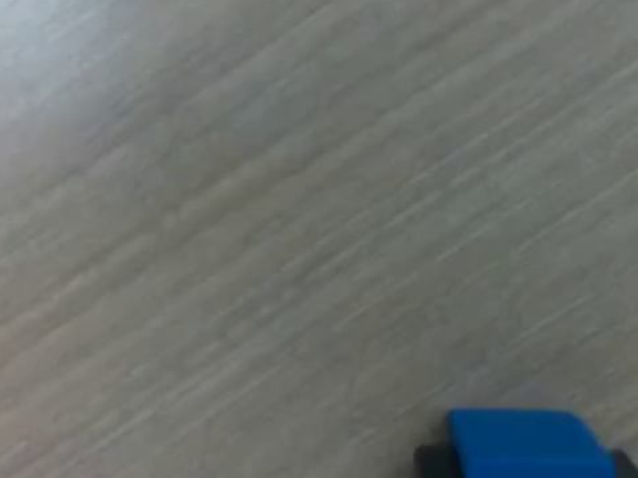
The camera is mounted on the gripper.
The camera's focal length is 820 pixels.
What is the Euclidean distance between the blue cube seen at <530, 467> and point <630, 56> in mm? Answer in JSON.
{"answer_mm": 80}
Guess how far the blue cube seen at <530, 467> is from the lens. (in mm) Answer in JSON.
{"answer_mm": 142}
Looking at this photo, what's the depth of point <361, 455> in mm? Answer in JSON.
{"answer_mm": 170}
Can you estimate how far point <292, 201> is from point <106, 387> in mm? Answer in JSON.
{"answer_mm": 54}
